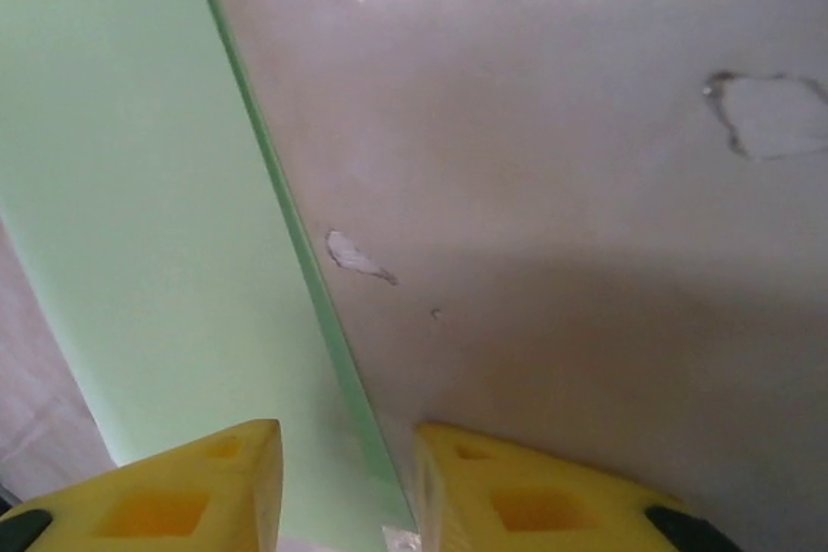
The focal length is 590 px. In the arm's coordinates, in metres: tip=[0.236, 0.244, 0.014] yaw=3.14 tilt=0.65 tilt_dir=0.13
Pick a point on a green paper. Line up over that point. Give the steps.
Green paper: pixel (59, 2)
Where the gripper would land: (374, 426)
Offset right in the picture ≈ -0.066 m
Offset up in the picture ≈ 0.061 m
Picture right, in the arm's axes = (cos(yaw), sin(yaw)) = (cos(3.14), sin(3.14)) = (-1.000, 0.002)
Picture up, in the arm's axes = (-sin(yaw), cos(yaw)) = (-0.002, -1.000)
Move = offset right * picture right + offset up * picture up = -0.066 * (-1.000, 0.002) + 0.061 * (-0.002, -1.000) = (0.066, -0.061) m
New position = tip + move = (0.236, 0.244) + (0.066, -0.061) = (0.302, 0.183) m
Length of the move = sqrt(0.066^2 + (-0.061)^2) = 0.090 m
Lined up to begin with (within 0.02 m)? 0.090 >= 0.02, so no
